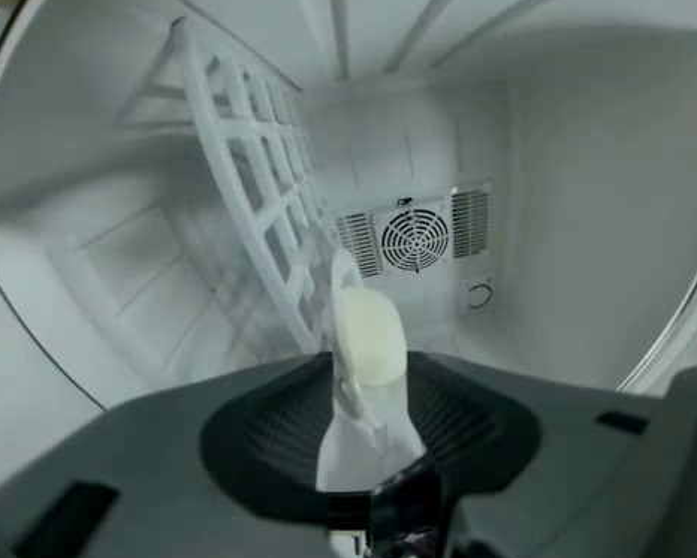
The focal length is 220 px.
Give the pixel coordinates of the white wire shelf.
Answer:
[258,183]

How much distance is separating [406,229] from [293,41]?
20.3 cm

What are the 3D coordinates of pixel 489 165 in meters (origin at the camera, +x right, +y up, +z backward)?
(0.156, 0.123, -0.199)

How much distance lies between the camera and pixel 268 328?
0.343 metres

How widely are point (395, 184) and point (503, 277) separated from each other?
0.211m

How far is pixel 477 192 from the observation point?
21.9 centimetres

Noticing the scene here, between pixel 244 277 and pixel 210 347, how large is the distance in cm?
9.7

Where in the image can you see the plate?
(368, 341)

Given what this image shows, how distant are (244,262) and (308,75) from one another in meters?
0.223

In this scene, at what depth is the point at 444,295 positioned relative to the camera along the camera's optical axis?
30.9 cm

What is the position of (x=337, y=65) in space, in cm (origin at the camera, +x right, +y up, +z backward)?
(-1.1, 13.4, -10.5)

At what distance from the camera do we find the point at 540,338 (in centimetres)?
22.7

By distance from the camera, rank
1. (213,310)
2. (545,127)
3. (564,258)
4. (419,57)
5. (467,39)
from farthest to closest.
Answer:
(213,310) → (564,258) → (545,127) → (419,57) → (467,39)

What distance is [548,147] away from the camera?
13.7cm

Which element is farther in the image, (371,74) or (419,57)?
(371,74)

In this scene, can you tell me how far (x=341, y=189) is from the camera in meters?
0.224

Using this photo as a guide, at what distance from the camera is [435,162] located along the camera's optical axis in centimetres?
20.3

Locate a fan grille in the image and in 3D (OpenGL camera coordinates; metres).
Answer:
(416, 237), at (0.077, 0.047, -0.245)

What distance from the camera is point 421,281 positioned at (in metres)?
0.295

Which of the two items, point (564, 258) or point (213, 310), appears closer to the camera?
point (564, 258)
